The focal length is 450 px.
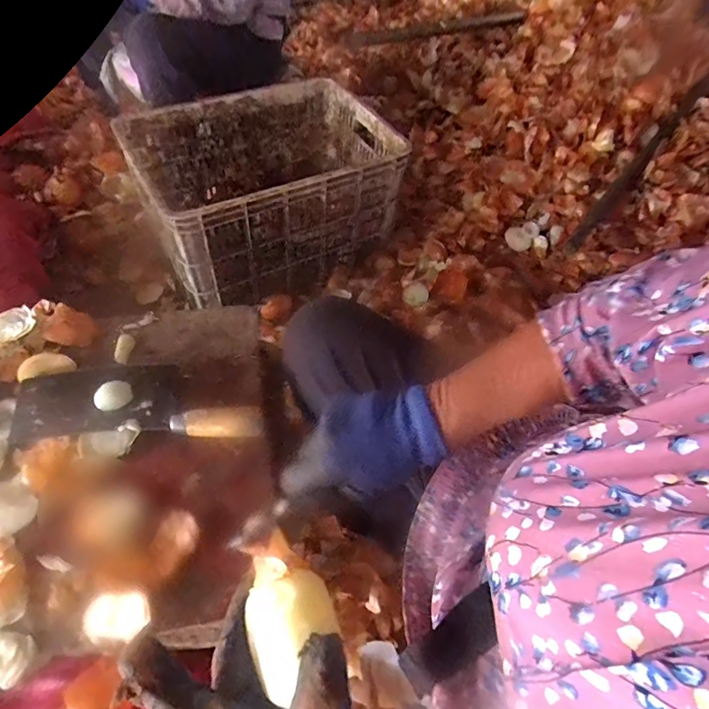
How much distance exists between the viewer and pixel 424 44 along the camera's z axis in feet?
2.75

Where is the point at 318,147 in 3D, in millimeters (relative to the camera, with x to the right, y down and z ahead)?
(-76, -432, 949)

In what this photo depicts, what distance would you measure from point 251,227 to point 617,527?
66.1 cm

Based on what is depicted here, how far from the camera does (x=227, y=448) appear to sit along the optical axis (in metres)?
0.48

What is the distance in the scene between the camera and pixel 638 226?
77.9cm

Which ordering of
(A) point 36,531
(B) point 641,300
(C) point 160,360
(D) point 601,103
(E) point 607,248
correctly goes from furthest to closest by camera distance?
(E) point 607,248 > (D) point 601,103 > (C) point 160,360 > (A) point 36,531 > (B) point 641,300

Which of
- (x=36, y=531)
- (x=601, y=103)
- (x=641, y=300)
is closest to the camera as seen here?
(x=641, y=300)

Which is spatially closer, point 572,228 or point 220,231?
point 220,231

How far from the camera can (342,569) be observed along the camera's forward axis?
58.4cm

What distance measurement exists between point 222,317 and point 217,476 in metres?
0.20

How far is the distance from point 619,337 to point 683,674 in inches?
7.77

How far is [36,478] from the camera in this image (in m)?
0.44

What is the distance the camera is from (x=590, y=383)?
1.153 ft

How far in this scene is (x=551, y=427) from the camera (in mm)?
431

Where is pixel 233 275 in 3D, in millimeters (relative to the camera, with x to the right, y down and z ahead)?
(-217, -141, 815)

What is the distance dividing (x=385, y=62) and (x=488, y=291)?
479mm

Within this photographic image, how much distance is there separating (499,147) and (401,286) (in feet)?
0.97

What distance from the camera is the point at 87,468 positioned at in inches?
17.65

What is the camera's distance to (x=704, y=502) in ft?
0.62

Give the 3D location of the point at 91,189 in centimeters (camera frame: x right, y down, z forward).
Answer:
(-54.8, -34.4, 94.9)

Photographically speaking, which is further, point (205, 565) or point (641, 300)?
point (205, 565)

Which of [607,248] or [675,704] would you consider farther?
[607,248]

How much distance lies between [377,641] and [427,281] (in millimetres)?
604
